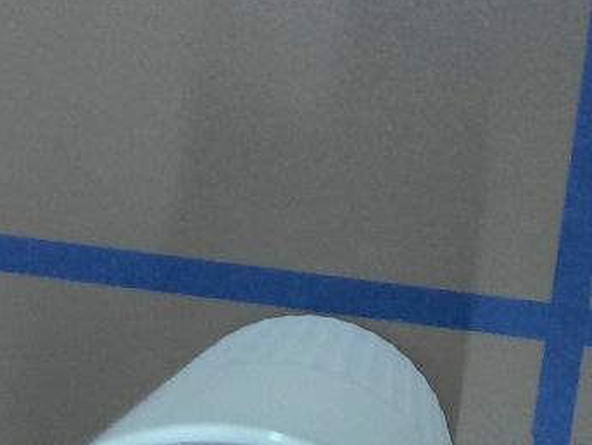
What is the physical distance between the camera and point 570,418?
0.665 feet

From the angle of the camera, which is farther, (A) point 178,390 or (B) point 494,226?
(B) point 494,226

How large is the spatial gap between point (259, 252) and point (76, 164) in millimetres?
54

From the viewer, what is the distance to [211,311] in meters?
0.215

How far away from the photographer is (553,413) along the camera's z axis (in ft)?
0.667

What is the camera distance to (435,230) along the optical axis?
0.667ft

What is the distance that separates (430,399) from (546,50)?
0.091 metres

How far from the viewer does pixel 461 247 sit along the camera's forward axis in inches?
7.98

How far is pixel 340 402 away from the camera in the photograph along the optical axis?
0.138m

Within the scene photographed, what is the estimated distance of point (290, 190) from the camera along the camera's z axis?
20.8cm

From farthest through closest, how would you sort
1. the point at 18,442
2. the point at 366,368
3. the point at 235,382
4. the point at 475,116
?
the point at 18,442, the point at 475,116, the point at 366,368, the point at 235,382

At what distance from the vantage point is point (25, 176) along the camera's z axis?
0.718ft

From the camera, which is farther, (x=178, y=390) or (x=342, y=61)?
(x=342, y=61)

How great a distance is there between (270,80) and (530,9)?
0.068 m

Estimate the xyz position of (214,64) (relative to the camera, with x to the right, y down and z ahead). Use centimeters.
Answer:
(-2.1, -4.1, 20.8)

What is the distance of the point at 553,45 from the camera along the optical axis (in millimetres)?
194

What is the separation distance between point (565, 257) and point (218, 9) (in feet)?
0.359

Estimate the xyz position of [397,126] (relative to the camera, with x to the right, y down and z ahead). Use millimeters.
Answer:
(26, -25, 202)

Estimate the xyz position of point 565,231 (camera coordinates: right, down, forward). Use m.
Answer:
(0.069, 0.002, 0.198)

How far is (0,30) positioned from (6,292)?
0.069 metres

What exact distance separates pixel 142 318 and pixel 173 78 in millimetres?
64

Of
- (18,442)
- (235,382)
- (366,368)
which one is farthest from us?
(18,442)
